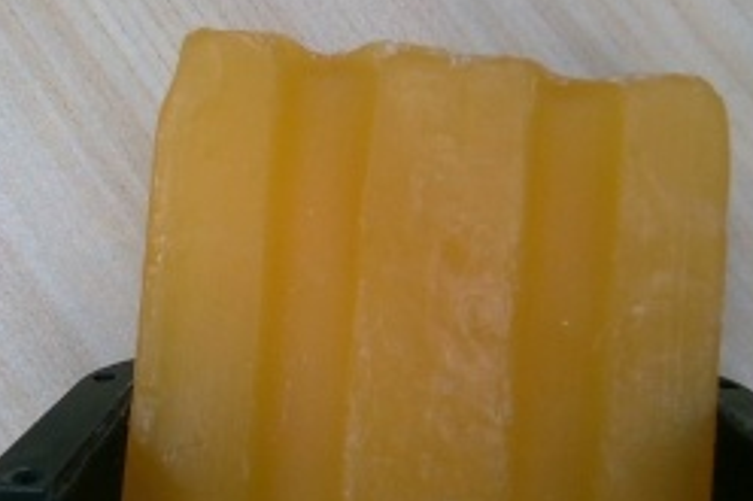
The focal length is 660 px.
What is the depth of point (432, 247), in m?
0.071
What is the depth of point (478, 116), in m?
0.072
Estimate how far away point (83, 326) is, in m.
0.106
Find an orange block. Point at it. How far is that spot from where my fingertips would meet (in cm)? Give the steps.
Where the fingertips would meet: at (388, 384), depth: about 11.2 cm
Orange block: at (423, 393), depth: about 7.0 cm
Forward = object depth - fingertip depth = 7.0 - 11.2 = -4.2 cm
Right of the fingertips: about 0.0 cm
Down from the fingertips: about -0.1 cm
Distance = sqrt(forward^2 + right^2 + down^2) = sqrt((-4.2)^2 + 0.0^2 + (-0.1)^2) = 4.2 cm
